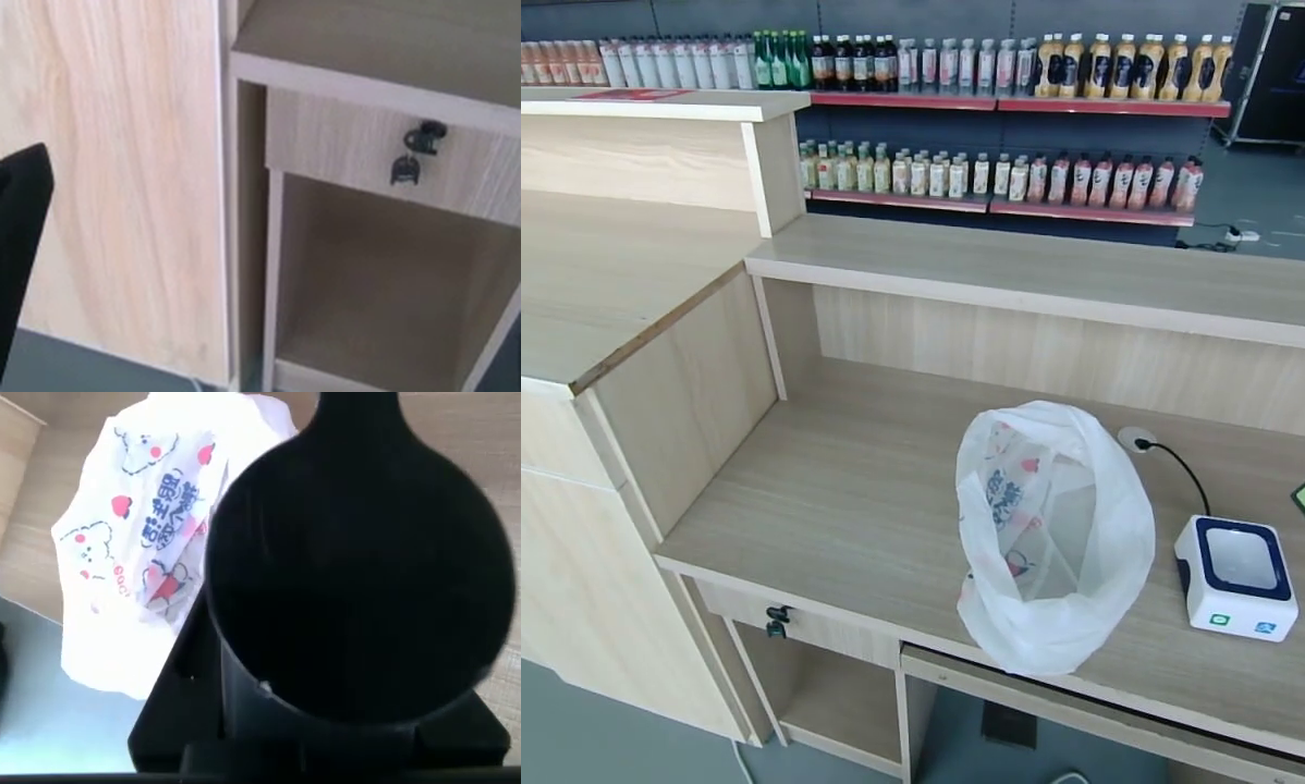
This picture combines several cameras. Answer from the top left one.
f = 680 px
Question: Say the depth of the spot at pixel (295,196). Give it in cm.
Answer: approx. 78.4 cm

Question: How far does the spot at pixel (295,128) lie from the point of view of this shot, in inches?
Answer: approx. 24.3 in

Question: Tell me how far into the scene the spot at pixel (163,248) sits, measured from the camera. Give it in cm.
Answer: approx. 81.5 cm

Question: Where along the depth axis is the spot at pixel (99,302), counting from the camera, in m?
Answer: approx. 0.974 m

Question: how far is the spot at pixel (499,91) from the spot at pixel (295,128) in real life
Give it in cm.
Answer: approx. 17.9 cm

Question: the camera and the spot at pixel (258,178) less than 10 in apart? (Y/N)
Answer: N

